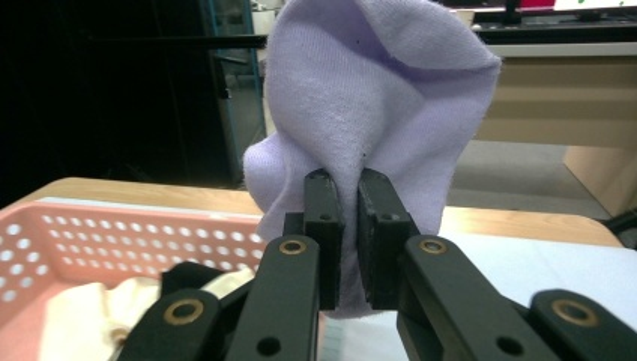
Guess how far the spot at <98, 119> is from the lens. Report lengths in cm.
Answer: ~129 cm
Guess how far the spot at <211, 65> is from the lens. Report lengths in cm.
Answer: ~135 cm
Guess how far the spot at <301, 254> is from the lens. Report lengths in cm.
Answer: ~7 cm
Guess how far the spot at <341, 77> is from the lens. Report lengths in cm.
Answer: ~10 cm
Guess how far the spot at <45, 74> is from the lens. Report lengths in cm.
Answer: ~117 cm
